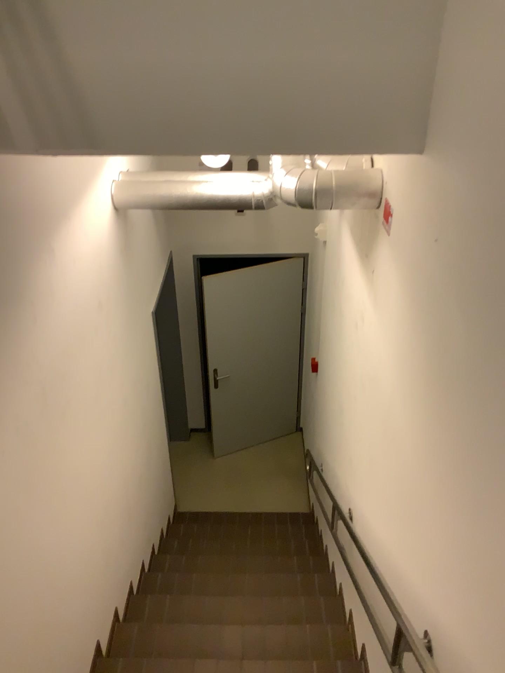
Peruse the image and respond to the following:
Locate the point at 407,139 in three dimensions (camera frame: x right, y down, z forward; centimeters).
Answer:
(43, -52, 152)

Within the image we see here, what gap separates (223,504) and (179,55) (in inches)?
160

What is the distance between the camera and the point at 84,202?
235 centimetres

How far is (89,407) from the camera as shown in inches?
95.4

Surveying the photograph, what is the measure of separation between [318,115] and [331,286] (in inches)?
77.7

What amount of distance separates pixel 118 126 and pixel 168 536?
334cm

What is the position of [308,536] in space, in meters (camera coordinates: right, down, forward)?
(0.42, 1.54, 4.16)

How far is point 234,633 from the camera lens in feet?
8.98

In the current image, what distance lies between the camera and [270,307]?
4.95m

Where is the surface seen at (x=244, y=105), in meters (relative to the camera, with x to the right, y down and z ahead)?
(-0.02, -0.59, 1.48)

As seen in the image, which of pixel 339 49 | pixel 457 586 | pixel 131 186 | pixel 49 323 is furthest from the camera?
pixel 131 186

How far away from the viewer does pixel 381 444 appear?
213 cm

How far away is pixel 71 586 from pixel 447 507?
1.49 m

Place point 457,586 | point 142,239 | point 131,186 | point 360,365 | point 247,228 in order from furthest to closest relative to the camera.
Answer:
1. point 247,228
2. point 142,239
3. point 131,186
4. point 360,365
5. point 457,586

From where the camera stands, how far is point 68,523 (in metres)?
2.11

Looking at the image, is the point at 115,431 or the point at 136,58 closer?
the point at 136,58

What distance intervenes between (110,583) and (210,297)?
8.04ft

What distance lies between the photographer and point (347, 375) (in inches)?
114

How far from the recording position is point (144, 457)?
11.6 feet

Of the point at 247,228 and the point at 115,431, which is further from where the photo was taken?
the point at 247,228

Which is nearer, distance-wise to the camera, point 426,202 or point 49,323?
point 426,202

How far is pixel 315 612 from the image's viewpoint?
294 centimetres

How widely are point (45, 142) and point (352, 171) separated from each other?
1.09 meters
